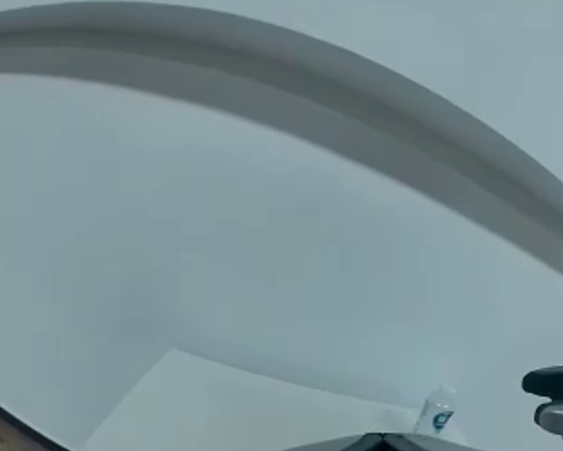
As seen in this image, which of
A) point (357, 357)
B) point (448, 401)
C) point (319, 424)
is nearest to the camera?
point (448, 401)

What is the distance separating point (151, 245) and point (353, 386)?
0.655m

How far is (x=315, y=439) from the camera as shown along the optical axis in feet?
1.430

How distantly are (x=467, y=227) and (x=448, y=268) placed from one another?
12.7 centimetres

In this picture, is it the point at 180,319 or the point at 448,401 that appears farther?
the point at 180,319

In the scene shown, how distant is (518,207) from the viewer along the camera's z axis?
23.36 inches

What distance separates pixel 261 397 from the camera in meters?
0.546

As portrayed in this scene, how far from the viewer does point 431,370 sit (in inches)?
24.23

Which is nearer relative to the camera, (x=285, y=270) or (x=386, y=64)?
(x=386, y=64)

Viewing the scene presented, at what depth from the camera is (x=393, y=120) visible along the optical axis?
0.650 metres

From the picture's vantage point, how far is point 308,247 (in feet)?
2.199

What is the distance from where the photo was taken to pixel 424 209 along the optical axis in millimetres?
633

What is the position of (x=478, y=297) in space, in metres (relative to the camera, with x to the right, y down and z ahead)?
(0.537, 0.180, 0.602)

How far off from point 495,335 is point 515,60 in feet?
2.472

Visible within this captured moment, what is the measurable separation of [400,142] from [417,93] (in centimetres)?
14.2

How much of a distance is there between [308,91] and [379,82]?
17.9 cm

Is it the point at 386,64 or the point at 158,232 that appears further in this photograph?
the point at 158,232

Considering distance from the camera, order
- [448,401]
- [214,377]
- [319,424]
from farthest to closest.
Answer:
[214,377], [319,424], [448,401]

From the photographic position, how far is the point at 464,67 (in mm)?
481

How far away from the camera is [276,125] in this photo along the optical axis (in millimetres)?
689

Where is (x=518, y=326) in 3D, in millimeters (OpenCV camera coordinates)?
(706, 279, 577)

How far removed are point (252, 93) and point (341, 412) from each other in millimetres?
801

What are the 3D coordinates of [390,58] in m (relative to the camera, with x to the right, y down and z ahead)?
(0.185, -0.339, 0.500)
